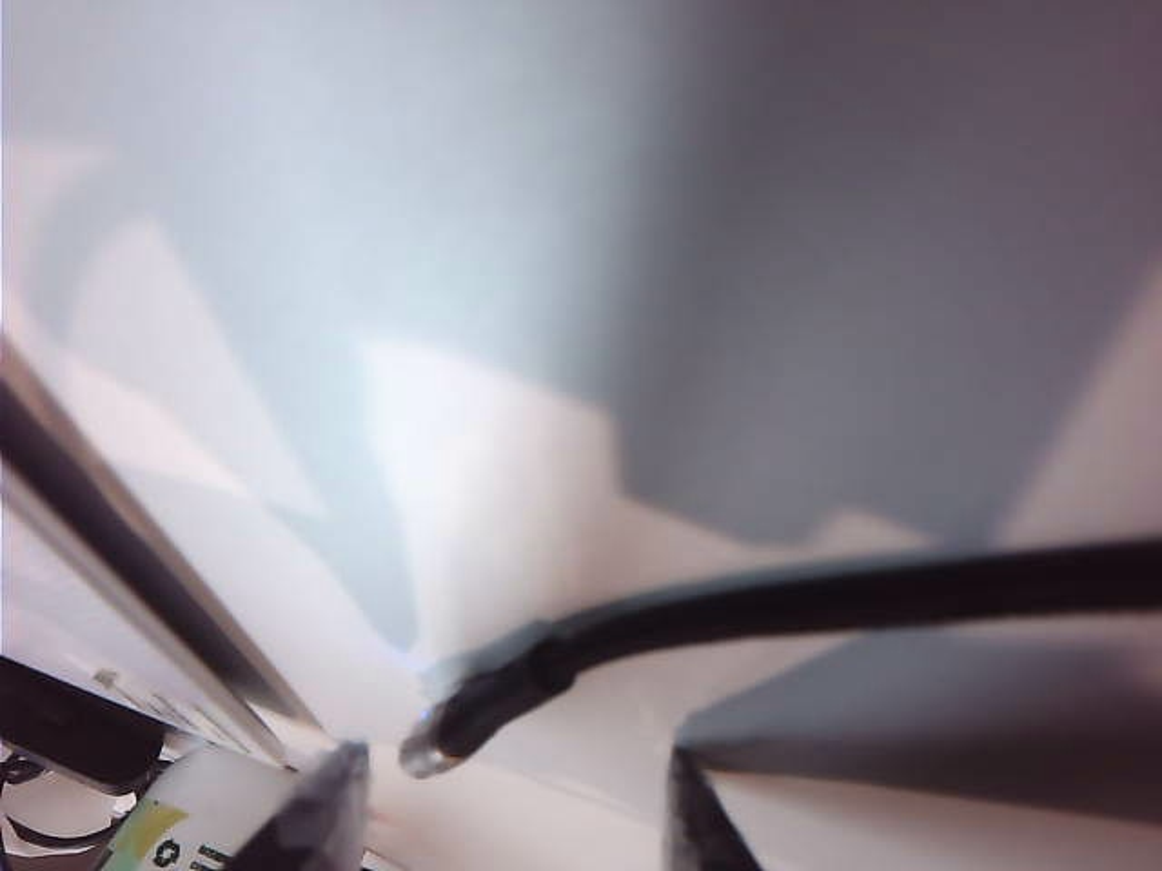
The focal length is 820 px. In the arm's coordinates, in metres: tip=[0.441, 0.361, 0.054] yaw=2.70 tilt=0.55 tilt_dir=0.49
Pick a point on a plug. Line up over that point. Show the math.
Plug: at (431, 741)
Going straight down, the gripper lands at: (518, 745)
Error right in the picture ~ -0.011 m
Error up in the picture ~ -0.003 m
Picture right, in the arm's axes = (cos(yaw), sin(yaw)) = (cos(2.70), sin(2.70)) = (-0.904, 0.427)
Picture up, in the arm's axes = (-sin(yaw), cos(yaw)) = (-0.427, -0.904)
Move = error right * picture right + error up * picture up = -0.011 * (-0.904, 0.427) + (-0.003) * (-0.427, -0.904) = (0.011, -0.002) m
New position = tip + move = (0.441, 0.361) + (0.011, -0.002) = (0.452, 0.359) m
Length of the move = sqrt(0.011**2 + (-0.002)**2) = 0.011 m
Lined up to begin with (within 0.02 m)? 0.011 < 0.02, so yes
